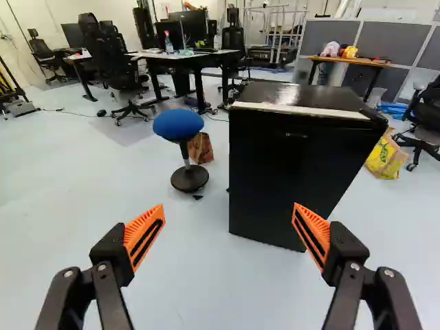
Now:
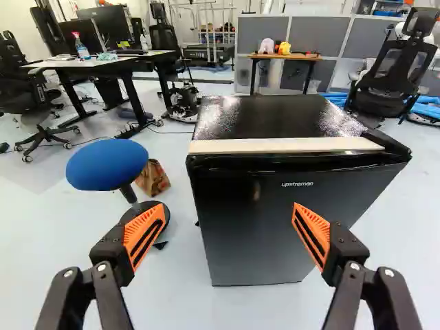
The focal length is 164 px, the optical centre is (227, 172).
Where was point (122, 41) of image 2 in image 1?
[199, 40]
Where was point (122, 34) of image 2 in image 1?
[200, 34]
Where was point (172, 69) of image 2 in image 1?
[235, 67]
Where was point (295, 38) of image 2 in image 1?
[364, 43]
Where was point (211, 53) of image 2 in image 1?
[274, 55]
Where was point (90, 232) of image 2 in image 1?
[152, 178]
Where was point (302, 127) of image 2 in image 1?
[314, 103]
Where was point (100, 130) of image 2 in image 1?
hidden
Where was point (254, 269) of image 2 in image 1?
[263, 222]
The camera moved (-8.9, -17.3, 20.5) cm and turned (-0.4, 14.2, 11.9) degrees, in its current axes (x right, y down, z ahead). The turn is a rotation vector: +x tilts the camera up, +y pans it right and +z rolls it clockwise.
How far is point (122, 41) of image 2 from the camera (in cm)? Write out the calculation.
In image 1: (199, 40)
Lens distortion: small
Without the rotation = (199, 40) rotated by (0.4, -14.2, -11.9) degrees = (123, 39)
Parallax in y = 39 − 41 = -2 px, too small to triangulate
Depth by eye ≈ 161.2 cm
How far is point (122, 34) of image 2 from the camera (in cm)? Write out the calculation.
In image 1: (200, 34)
Lens distortion: small
Without the rotation = (200, 34) rotated by (0.4, -14.2, -11.9) degrees = (123, 32)
Parallax in y = 32 − 34 = -2 px, too small to triangulate
Depth by eye ≈ 158.0 cm
